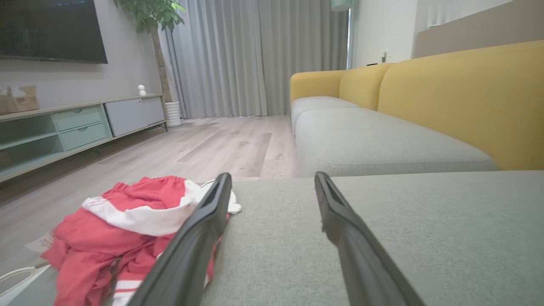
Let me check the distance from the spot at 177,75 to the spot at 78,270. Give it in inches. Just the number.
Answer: 156.5
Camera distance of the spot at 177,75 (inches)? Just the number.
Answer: 139.6
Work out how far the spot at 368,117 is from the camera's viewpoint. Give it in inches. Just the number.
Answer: 44.0
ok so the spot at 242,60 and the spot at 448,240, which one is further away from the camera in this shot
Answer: spot at 242,60
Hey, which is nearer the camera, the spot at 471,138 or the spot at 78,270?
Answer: spot at 78,270
